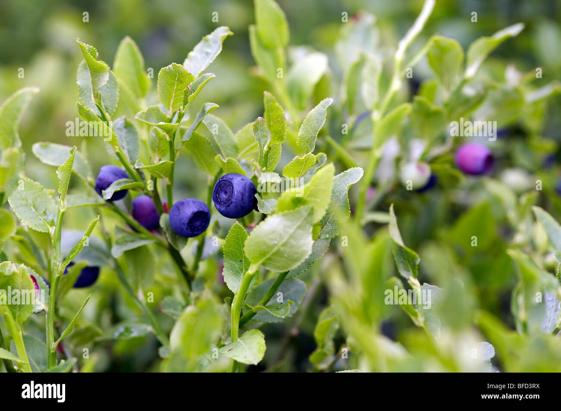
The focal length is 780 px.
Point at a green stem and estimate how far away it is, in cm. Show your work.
Location: (239, 308)
Edge pixels: (228, 371), (250, 265)
Apparent size = √((250 − 228)² + (371 − 265)²) = 108 px
Physical size ≈ 1.8 cm
Distance = focal length × physical size ÷ apparent size = 780 × 1.8 ÷ 108 = 13.0 cm
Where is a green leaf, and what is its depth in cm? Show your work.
Location: (402, 251)
Edge pixels: (389, 207), (413, 277)
Apparent size = √((413 − 389)² + (277 − 207)²) = 74 px
Physical size ≈ 1.4 cm
Distance = focal length × physical size ÷ apparent size = 780 × 1.4 ÷ 74 = 14.8 cm
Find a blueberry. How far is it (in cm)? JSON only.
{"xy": [234, 196], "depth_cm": 13.7}
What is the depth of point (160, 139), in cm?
14.2
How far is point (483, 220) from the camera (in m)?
0.208
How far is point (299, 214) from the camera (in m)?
0.123
